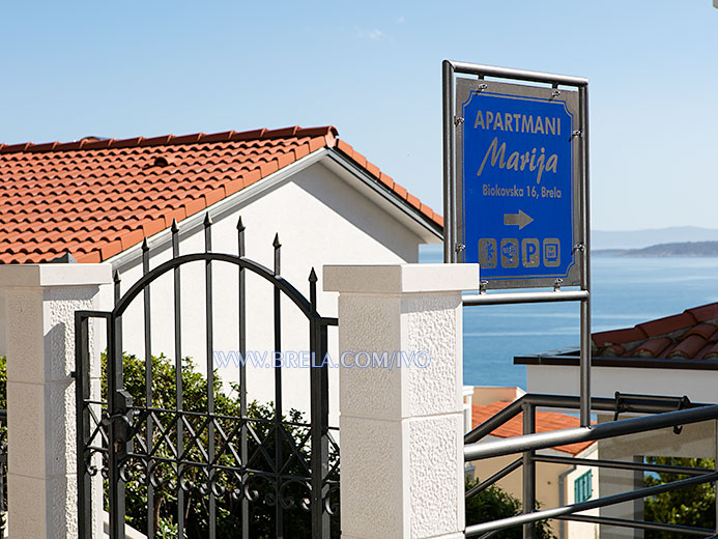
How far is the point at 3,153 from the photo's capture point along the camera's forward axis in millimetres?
15520

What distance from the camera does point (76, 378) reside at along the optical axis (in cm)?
422

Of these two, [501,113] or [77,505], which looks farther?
[77,505]

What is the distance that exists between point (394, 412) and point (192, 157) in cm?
1077

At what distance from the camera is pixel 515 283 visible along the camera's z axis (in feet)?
10.8

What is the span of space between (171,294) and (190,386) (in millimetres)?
2085

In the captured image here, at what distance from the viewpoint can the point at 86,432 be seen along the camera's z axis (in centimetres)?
424

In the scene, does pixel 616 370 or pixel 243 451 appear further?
pixel 616 370

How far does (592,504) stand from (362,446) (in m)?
1.04

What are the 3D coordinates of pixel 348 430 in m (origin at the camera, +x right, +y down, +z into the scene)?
(-0.03, 0.54, 2.99)

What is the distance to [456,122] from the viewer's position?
10.3 ft

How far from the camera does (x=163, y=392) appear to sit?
8886 millimetres

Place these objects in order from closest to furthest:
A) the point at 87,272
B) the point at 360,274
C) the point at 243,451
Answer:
1. the point at 360,274
2. the point at 243,451
3. the point at 87,272

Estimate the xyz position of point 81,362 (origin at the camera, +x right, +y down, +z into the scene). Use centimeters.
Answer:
(-132, 44, 421)

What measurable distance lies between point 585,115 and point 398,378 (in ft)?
4.68

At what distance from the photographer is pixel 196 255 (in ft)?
12.1

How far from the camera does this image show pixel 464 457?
2978mm

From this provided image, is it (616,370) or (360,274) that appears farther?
(616,370)

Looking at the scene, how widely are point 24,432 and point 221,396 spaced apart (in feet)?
15.7

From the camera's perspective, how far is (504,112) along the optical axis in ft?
10.8

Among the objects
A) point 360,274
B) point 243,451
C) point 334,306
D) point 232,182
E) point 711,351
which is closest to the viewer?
point 360,274

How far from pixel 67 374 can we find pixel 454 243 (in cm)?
215

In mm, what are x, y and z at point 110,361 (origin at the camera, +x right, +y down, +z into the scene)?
(-1138, 420, 4046)
